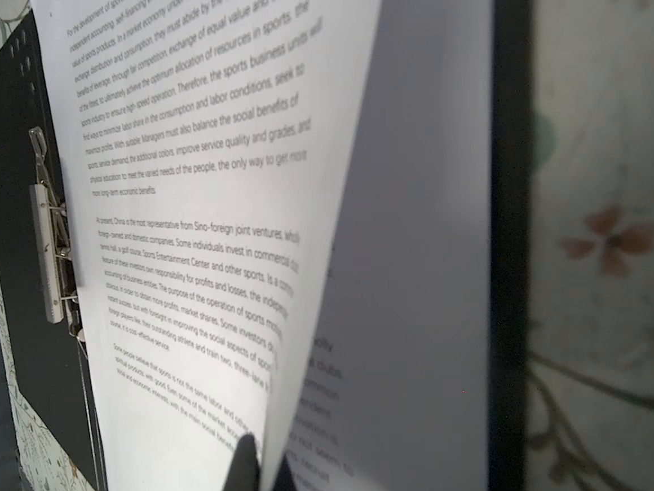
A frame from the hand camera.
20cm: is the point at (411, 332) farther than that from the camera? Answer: nope
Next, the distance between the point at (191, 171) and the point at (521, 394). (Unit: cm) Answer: 10.8
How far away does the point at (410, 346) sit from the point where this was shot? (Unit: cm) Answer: 9.1
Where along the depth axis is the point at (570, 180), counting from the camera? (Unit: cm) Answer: 7.2
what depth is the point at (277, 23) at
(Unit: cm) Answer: 9.5
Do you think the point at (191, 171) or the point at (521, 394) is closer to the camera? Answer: point at (521, 394)
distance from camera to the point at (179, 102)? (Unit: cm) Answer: 12.3
